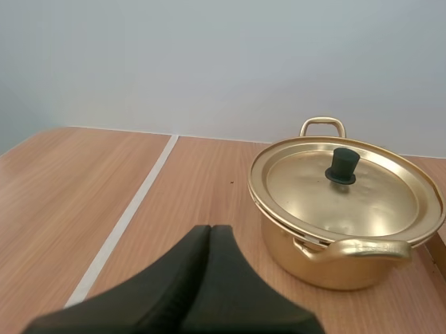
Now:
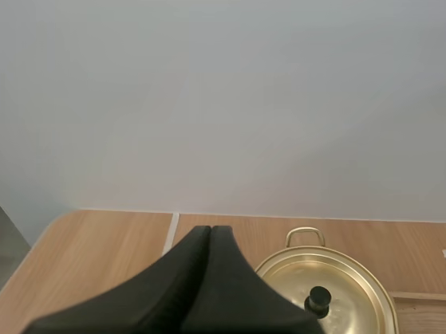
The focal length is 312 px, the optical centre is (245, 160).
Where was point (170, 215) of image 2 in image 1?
[168, 136]
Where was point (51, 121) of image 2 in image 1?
[50, 3]
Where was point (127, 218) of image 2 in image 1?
[120, 136]
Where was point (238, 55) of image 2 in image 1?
out of view
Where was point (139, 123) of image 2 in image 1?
[145, 8]
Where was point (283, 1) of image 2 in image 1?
out of view
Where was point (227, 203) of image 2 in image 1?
[233, 124]
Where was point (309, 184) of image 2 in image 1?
[325, 100]
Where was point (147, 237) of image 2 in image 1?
[140, 150]
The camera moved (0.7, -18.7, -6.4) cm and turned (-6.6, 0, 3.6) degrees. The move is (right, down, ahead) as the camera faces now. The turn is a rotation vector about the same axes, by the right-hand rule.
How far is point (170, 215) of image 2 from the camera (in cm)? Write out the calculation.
In image 1: (168, 136)
Lens distortion: small
Without the rotation = (168, 136) rotated by (6.6, 0, -3.6) degrees = (164, 104)
Disparity in y = 104 - 215 = -111 px
Pixels from centre = 104 - 160 = -56 px
Depth = (focal length * move down - pixels from centre * move ahead) / disparity = (312 * (-18.7) - (-56) * (-6.4)) / (-111) = (-5834.4 - 358.4) / (-111) = -6192.8 / (-111) = 55.8 cm
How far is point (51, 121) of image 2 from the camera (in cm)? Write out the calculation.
In image 1: (50, 3)
Lens distortion: small
Without the rotation = (50, 3) rotated by (6.6, 0, -3.6) degrees = (26, -31)
Disparity in y = -31 - 121 = -152 px
Pixels from centre = -31 - 160 = -191 px
Depth = (focal length * move down - pixels from centre * move ahead) / disparity = (312 * (-18.7) - (-191) * (-6.4)) / (-152) = (-5834.4 - 1222.4) / (-152) = -7056.8 / (-152) = 46.4 cm
